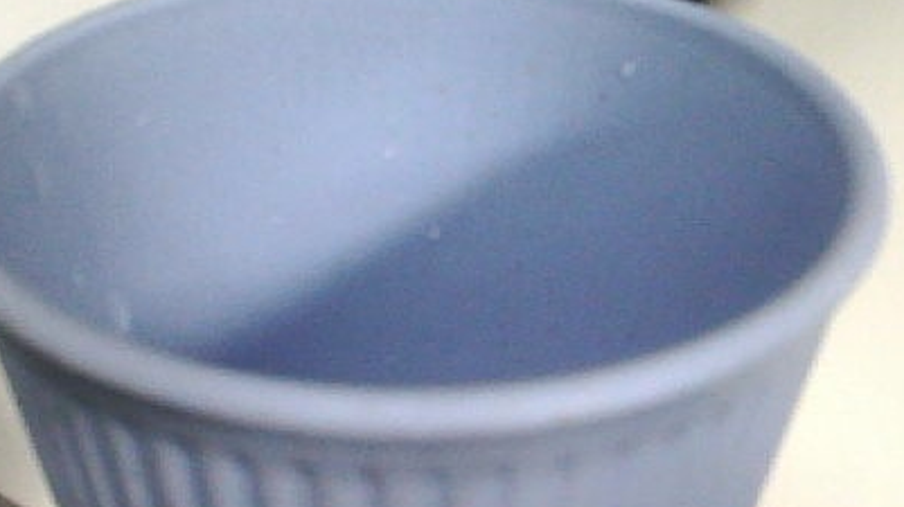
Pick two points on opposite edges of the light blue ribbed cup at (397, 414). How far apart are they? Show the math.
True span ≈ 6.1 cm
Opposite edges: (23, 414), (787, 414)
Apparent span = 787 − 23 = 764 px
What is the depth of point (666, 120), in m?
0.131
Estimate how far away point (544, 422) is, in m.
0.071
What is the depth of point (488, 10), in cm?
14.1
